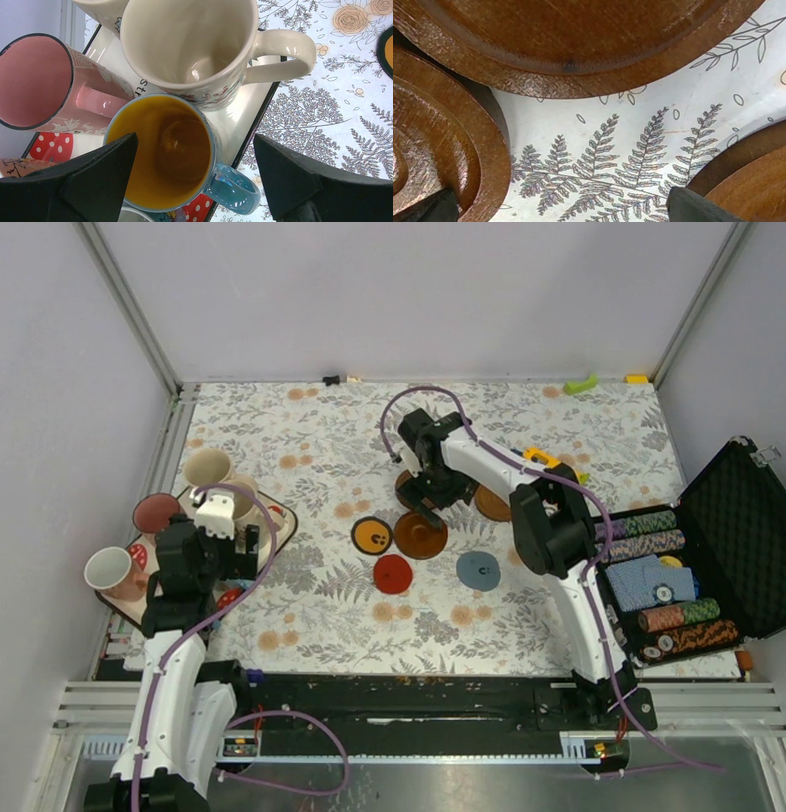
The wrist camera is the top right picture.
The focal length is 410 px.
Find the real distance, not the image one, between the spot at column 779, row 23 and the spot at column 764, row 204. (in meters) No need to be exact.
Roughly 0.09 meters.

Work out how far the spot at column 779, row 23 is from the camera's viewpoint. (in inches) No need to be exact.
5 inches or so.

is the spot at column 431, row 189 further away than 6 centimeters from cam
Yes

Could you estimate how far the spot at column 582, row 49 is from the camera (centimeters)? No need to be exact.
About 11 centimeters from the camera.

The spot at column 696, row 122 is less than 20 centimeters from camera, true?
Yes

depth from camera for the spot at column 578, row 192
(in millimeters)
Roughly 168 millimeters.

